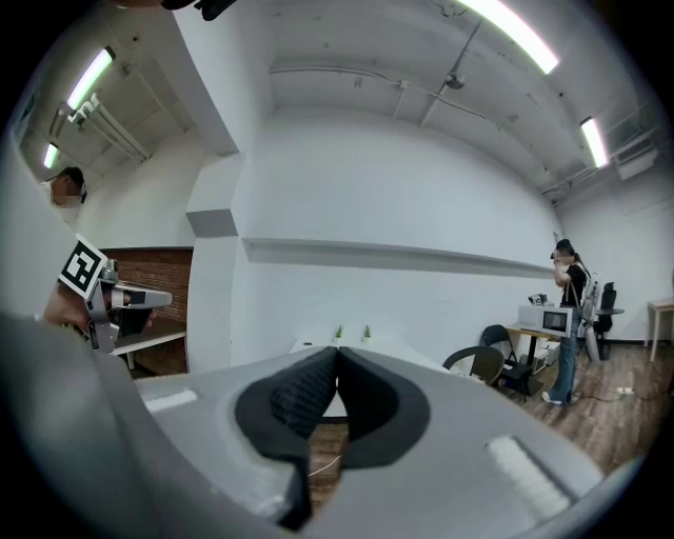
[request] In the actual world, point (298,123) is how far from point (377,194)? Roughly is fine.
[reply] 1133 millimetres.
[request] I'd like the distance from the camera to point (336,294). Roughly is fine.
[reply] 1208 millimetres.
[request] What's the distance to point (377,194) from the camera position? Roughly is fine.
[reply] 1189 millimetres.
